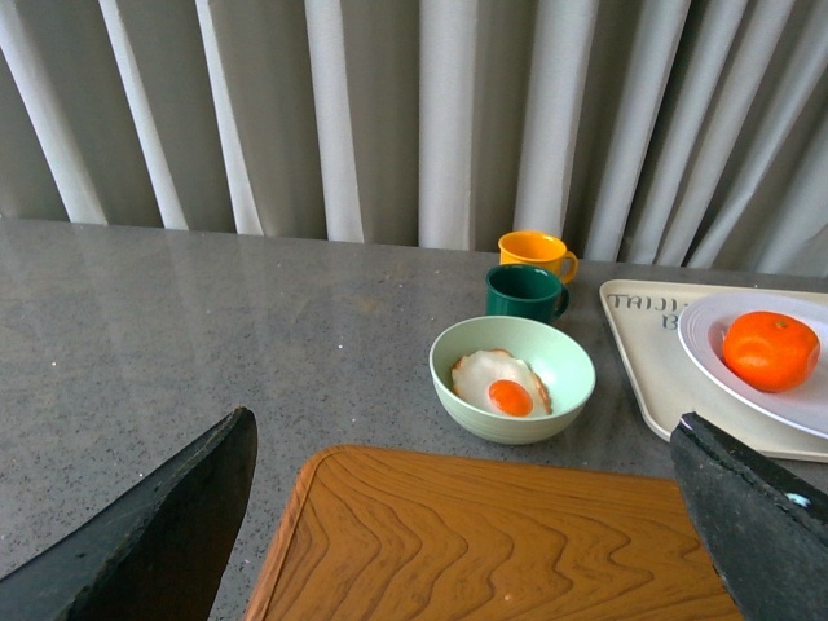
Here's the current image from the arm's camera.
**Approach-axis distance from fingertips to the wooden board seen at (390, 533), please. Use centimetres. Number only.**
13.8

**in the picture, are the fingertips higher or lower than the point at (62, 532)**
Higher.

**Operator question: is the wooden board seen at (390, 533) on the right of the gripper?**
No.

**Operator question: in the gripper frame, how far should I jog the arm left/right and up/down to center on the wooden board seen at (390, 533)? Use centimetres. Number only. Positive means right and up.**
[-2.3, -21.4]

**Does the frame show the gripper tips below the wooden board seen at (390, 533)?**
No.

